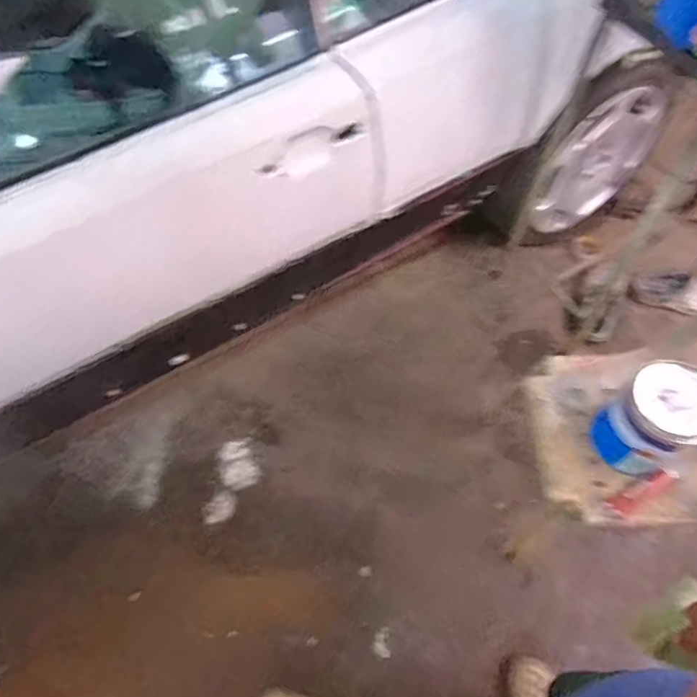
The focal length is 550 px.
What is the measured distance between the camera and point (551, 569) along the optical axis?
129.5 centimetres

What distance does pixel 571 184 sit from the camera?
1629mm

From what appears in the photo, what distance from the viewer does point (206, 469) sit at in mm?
1498

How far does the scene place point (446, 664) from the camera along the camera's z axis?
124.5cm

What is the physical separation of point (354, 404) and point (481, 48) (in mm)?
948

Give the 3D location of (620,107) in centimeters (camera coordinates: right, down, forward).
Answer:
(76.6, -67.8, 152.2)

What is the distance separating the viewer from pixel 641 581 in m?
1.248

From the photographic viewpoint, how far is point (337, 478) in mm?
1486

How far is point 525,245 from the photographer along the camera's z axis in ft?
5.686

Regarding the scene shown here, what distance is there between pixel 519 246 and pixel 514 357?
0.361 metres

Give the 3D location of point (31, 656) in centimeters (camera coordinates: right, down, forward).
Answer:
(-74.4, 72.3, 132.3)

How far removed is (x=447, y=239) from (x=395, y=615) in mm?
1076

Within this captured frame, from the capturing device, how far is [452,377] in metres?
1.651

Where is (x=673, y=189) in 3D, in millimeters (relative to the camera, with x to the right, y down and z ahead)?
(1080, -529, 1790)

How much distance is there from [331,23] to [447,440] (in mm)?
1232

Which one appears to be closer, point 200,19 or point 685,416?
point 685,416

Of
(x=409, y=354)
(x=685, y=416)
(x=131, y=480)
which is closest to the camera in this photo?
(x=685, y=416)

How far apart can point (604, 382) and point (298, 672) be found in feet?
3.072

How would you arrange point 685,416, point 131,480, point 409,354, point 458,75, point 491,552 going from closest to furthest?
point 685,416, point 458,75, point 491,552, point 131,480, point 409,354

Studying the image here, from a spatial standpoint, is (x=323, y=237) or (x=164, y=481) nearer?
(x=323, y=237)

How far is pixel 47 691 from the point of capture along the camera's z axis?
1.298 m

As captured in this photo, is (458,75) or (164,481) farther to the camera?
(164,481)

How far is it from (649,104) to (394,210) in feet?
2.944
